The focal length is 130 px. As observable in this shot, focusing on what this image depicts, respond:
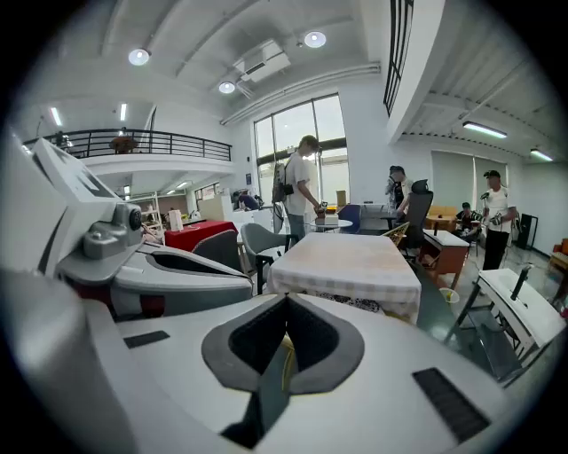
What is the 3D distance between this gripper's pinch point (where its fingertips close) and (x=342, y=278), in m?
0.452

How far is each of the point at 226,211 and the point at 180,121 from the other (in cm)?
422.2

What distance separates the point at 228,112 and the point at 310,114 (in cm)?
369.5

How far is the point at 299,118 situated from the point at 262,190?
307.1 centimetres

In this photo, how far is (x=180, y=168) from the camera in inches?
136.35

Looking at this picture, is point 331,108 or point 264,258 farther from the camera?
point 331,108

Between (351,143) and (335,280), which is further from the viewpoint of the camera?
(351,143)

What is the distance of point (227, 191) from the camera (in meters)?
5.229

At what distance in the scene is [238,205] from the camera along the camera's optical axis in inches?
170.00

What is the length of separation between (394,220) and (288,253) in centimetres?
183.9

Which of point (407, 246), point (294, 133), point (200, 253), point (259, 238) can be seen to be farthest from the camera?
point (294, 133)

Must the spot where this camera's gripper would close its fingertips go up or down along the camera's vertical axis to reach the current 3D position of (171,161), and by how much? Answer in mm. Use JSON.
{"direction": "up", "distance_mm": 2091}

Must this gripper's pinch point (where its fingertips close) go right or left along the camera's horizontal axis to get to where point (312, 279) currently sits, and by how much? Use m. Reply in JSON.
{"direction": "right", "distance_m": 0.114}

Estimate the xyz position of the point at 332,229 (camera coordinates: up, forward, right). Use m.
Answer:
(-0.021, 1.332, 0.473)

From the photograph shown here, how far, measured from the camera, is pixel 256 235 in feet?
3.666

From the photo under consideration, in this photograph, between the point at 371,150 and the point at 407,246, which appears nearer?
the point at 407,246

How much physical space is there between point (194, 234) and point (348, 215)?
210.1 centimetres

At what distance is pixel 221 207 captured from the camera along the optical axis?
8.499 ft

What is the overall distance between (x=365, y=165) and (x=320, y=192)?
166.7cm

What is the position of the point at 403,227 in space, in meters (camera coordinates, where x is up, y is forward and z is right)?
(-0.002, 0.927, 0.996)

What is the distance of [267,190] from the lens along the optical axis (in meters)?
5.118

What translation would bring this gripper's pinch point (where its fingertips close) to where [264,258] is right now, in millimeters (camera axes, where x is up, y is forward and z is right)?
(-143, 711, -126)

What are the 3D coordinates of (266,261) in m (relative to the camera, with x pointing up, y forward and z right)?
(-0.212, 0.812, -0.121)

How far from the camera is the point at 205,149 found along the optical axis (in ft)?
13.863

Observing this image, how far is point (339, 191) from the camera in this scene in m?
3.747

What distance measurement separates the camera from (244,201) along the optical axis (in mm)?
4301

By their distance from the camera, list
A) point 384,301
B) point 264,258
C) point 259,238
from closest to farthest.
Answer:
point 384,301
point 264,258
point 259,238
